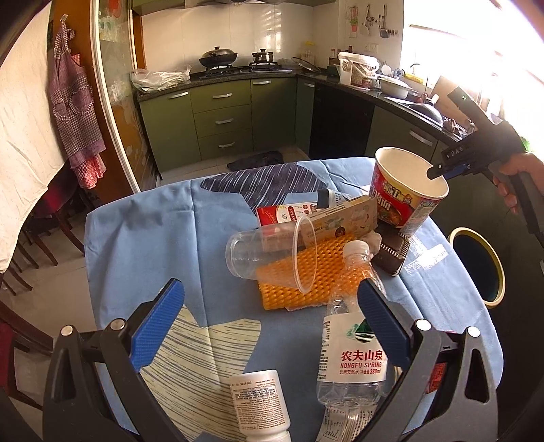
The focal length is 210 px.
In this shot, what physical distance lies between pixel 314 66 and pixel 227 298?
2087 millimetres

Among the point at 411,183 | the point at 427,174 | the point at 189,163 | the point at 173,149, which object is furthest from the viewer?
the point at 189,163

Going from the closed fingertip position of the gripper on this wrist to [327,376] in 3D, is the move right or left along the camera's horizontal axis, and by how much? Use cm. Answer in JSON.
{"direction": "right", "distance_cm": 5.0}

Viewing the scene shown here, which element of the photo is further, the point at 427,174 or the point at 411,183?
the point at 411,183

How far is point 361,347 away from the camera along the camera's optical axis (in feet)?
0.464

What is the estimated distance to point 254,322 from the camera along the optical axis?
0.219 m

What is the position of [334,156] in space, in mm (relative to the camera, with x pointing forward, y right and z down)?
(1356, 446, -457)

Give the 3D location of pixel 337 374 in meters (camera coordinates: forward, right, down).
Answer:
(0.137, 0.057, 0.129)

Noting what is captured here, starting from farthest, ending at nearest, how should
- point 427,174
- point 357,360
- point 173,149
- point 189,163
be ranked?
point 189,163
point 173,149
point 427,174
point 357,360

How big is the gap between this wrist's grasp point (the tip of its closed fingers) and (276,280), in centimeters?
6.4

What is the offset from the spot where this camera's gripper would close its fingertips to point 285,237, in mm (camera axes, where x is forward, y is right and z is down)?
(51, 13, -22)

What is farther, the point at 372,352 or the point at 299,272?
the point at 299,272

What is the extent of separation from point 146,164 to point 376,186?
156.0 centimetres

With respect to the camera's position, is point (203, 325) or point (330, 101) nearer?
point (203, 325)

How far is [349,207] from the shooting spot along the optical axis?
0.807 feet

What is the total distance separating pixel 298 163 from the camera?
0.404 metres

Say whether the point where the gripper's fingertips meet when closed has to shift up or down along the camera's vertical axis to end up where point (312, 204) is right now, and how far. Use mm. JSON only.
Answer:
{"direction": "up", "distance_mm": 62}

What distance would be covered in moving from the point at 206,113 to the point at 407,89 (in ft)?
4.692

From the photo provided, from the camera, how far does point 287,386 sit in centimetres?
16.7

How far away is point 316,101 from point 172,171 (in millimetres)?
1301

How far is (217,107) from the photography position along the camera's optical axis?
1.401m

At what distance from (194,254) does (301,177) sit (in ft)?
0.767

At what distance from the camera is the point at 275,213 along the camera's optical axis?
290 mm

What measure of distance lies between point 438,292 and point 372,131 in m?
0.965

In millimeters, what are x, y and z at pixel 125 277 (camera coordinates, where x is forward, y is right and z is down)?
(249, -215, 82)

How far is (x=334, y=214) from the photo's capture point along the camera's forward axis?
249 mm

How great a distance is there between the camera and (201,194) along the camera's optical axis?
1.149ft
